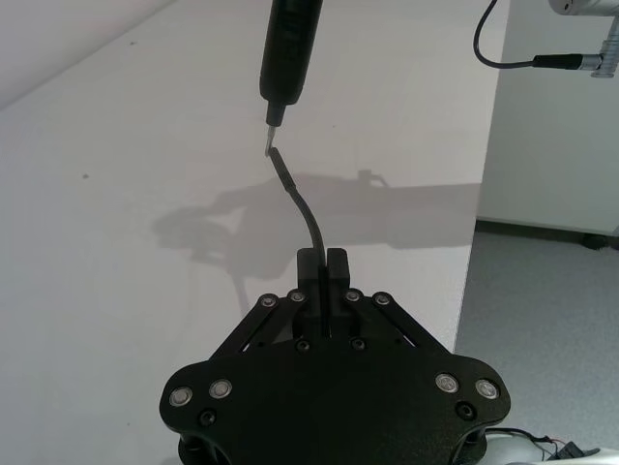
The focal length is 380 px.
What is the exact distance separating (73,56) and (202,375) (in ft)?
1.80

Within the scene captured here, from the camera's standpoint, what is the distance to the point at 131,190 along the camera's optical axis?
325 mm

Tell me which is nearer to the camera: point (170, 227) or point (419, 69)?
point (170, 227)

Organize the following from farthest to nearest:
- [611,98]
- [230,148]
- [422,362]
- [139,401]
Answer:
[611,98] → [230,148] → [139,401] → [422,362]

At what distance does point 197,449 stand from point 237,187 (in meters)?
0.24

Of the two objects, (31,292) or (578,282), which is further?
(578,282)

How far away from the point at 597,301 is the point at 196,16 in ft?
3.67

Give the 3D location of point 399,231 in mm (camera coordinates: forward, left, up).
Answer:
(285, -68, 2)

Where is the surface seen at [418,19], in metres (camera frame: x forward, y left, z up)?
(0.499, -0.145, 0.283)

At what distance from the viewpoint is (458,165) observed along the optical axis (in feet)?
1.07

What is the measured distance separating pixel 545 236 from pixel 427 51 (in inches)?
35.09

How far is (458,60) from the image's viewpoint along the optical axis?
1.422 feet

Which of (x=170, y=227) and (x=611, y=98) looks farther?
(x=611, y=98)

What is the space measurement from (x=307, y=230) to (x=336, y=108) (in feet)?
0.51

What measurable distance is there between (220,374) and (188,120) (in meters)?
0.33

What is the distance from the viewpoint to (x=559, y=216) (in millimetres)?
990

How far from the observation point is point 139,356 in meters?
0.24

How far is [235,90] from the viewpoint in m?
0.41

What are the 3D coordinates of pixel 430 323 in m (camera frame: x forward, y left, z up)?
(0.240, -0.077, -0.056)

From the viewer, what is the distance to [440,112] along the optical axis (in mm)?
371

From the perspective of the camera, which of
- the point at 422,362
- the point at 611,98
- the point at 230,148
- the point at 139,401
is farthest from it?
the point at 611,98

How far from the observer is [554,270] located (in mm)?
1039

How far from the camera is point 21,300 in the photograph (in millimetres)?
267
